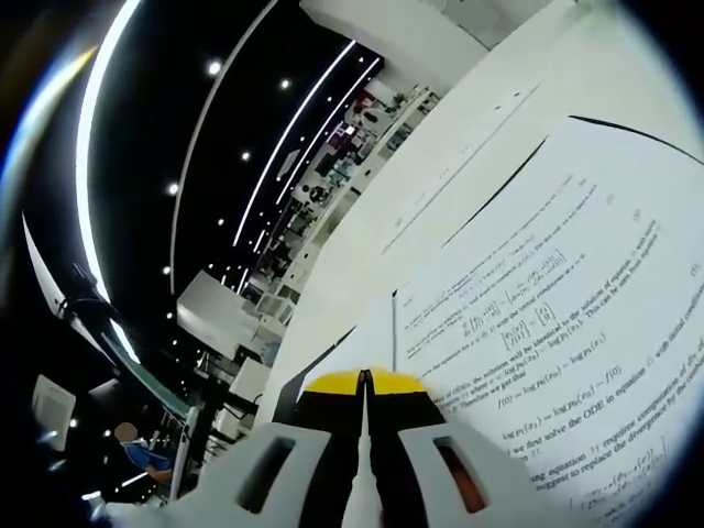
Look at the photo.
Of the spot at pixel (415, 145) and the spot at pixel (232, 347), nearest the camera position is the spot at pixel (415, 145).
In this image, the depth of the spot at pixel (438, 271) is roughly 17.8 cm.
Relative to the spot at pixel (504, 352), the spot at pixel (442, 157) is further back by 24.2 cm.
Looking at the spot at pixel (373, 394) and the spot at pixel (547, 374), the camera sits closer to the spot at pixel (547, 374).
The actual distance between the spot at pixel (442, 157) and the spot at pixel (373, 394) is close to 35.8 cm.
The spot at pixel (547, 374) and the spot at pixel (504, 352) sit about 2.7 cm from each other.
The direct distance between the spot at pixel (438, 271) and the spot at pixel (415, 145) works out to 54.4 cm.
